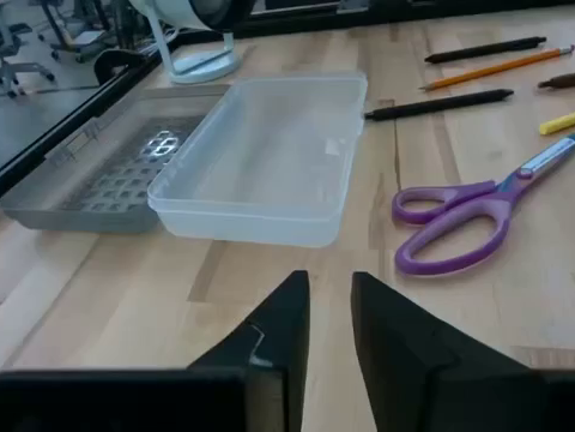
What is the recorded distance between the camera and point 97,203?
0.336 metres

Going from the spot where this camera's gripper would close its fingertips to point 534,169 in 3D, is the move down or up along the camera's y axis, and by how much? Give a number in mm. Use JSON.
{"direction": "up", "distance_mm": 53}

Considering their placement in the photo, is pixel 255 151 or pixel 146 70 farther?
pixel 146 70

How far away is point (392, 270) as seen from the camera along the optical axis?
0.773 ft

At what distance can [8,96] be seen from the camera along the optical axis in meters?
3.519

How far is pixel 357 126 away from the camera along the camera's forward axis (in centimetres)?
34.6

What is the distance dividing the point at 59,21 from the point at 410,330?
15.187 ft

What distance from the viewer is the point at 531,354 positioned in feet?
0.600

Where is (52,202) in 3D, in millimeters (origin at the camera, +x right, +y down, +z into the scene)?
(-204, -12, 339)

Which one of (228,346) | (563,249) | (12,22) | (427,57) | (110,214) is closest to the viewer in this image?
(228,346)

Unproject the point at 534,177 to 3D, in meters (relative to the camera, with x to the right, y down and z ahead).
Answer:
(0.176, -0.028, 0.271)

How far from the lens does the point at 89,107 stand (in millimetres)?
479

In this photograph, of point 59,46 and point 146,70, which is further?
point 59,46

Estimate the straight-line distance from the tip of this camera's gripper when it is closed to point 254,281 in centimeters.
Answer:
14.4

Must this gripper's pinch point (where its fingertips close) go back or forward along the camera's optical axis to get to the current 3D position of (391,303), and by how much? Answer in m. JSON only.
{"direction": "back", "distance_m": 0.026}

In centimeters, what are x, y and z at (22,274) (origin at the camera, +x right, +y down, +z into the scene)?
(-19.7, 4.3, 28.8)

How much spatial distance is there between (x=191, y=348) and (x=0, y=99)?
431.8 centimetres

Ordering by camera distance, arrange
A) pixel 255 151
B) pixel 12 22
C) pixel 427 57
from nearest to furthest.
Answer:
pixel 255 151, pixel 427 57, pixel 12 22

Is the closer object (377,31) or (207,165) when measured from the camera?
(207,165)

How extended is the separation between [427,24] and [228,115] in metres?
0.393

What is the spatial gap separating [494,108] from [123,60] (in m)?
0.519

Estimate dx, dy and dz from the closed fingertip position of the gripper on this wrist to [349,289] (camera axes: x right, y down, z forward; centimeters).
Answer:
(2.5, 2.4, 12.2)

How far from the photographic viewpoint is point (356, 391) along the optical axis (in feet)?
0.604

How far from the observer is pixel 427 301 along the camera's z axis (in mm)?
215

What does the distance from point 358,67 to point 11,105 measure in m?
3.878

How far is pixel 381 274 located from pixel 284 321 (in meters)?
0.172

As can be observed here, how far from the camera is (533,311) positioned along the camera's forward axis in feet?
0.654
